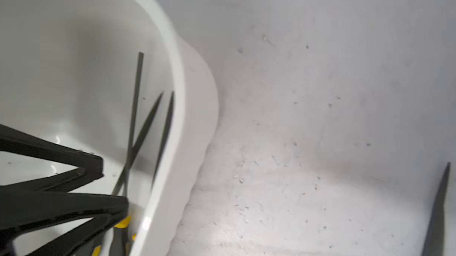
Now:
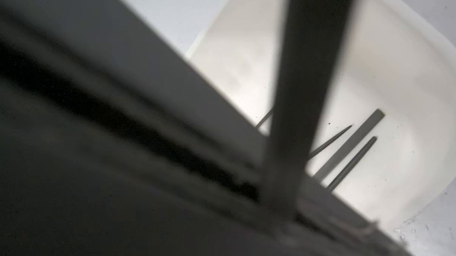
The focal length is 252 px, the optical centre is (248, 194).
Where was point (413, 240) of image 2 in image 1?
[250, 179]
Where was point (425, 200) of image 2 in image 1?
[246, 137]
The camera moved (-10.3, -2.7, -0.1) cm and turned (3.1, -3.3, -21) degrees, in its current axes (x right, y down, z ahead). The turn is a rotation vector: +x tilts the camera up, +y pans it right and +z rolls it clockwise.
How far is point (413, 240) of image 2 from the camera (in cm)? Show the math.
Match in image 1: (250, 179)
Lens distortion: small
Without the rotation = (250, 179) rotated by (-3.1, 3.3, 21) degrees = (267, 197)
Parallax in x = 267 - 413 = -146 px
Pixels from centre = 267 - 248 = 19 px
Depth = (focal length * move right - pixels from centre * move ahead) / parallax = (252 * (-10.3) - 19 * (-0.1)) / (-146) = (-2595.6 - (-1.9)) / (-146) = -2593.7 / (-146) = 17.8 cm
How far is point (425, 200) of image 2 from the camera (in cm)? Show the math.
Match in image 1: (246, 137)
Lens distortion: small
Without the rotation = (246, 137) rotated by (-3.1, 3.3, 21) degrees = (278, 156)
Parallax in x = 278 - 425 = -147 px
Pixels from centre = 278 - 248 = 30 px
Depth = (focal length * move right - pixels from centre * move ahead) / parallax = (252 * (-10.3) - 30 * (-0.1)) / (-147) = (-2595.6 - (-3)) / (-147) = -2592.6 / (-147) = 17.6 cm
